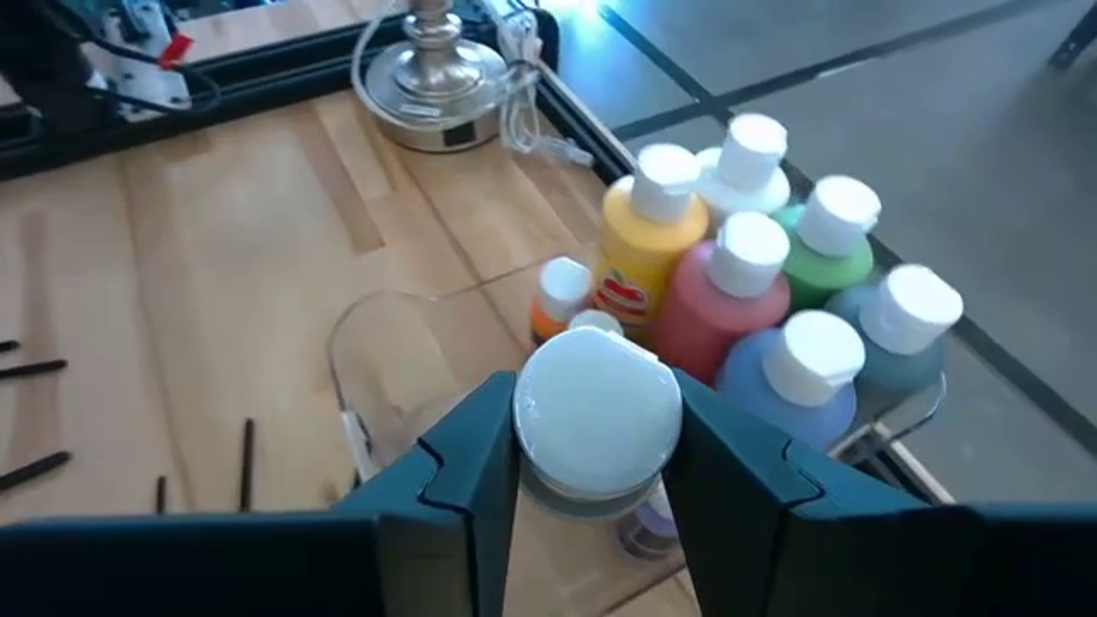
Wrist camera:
### Is the white cap at (x=813, y=362) wider than a width of 10mm?
[a] No
[b] Yes
[b]

### Considering only the image's vertical axis, to reach the white cap at (x=813, y=362), which way does the yellow bottle need to move?
[a] up
[b] down
[b]

### Horizontally speaking, does the white cap at (x=813, y=362) need to move left or right to be in the middle of the image?
[a] left
[b] right
[a]

